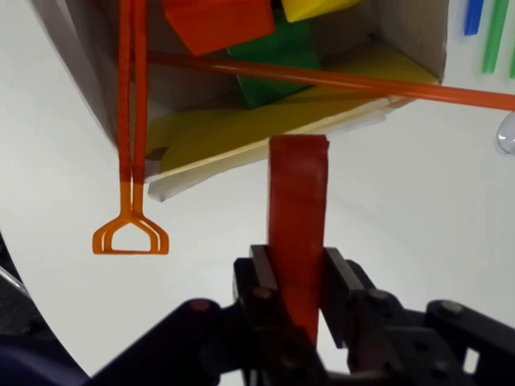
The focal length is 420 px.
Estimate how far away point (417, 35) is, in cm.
23.6
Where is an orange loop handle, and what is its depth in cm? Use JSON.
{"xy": [130, 211], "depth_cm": 24.9}
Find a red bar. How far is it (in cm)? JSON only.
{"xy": [298, 198], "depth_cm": 15.1}
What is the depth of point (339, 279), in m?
0.142
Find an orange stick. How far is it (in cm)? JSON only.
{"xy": [441, 93], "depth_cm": 21.0}
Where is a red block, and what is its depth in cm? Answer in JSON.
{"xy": [220, 25], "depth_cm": 21.9}
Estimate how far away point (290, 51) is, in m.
0.252
